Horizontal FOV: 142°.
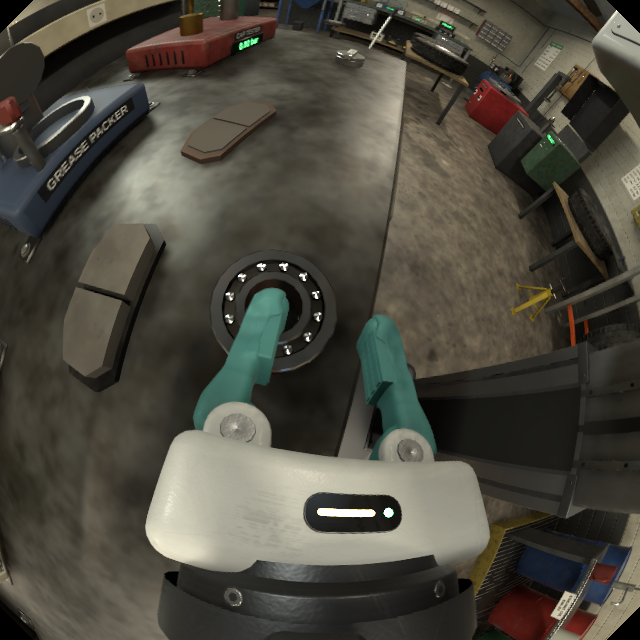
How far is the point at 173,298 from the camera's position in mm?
149

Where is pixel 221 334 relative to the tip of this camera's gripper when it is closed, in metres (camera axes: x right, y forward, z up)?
(-0.054, 0.006, -0.006)

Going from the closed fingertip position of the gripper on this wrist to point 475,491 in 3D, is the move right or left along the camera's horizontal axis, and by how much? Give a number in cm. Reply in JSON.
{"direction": "right", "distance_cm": 3.5}

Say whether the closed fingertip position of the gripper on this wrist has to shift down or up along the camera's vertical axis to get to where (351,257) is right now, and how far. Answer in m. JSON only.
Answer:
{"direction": "up", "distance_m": 0.047}

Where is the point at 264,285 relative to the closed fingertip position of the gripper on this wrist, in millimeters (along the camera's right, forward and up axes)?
(-35, 26, 22)

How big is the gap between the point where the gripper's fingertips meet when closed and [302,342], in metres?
0.02

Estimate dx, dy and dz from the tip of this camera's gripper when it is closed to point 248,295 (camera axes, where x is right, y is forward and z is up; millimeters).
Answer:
(-42, 18, 15)

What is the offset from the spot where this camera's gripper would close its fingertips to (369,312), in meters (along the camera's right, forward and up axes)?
(0.031, 0.050, 0.006)

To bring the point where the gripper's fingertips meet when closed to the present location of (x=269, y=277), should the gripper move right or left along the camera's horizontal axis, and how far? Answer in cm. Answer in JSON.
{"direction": "left", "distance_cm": 3.1}

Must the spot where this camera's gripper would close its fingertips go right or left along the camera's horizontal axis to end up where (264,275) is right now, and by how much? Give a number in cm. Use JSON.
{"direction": "left", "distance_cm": 3.4}

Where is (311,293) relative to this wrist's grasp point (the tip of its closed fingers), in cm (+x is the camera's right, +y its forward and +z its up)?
(-0.7, 2.5, 1.6)

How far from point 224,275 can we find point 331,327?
0.220ft

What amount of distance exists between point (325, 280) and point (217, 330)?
6.7cm

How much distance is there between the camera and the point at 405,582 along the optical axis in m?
0.02

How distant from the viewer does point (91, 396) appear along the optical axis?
4.66 inches

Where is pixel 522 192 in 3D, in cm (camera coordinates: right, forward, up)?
(221.5, 197.4, 139.5)

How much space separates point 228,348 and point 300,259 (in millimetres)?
66

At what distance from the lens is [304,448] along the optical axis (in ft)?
0.46

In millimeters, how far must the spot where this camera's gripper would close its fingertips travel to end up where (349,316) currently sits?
50

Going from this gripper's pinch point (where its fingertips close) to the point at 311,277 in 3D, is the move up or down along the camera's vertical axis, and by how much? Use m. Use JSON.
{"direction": "up", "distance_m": 0.026}
